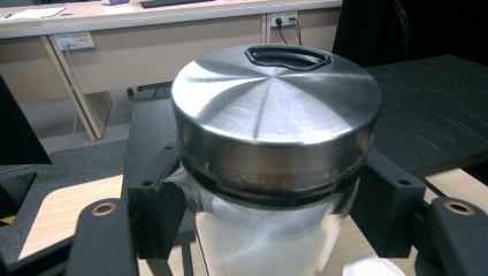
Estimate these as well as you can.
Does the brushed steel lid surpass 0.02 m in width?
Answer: Yes
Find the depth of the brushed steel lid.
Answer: It's 0.062 m away.
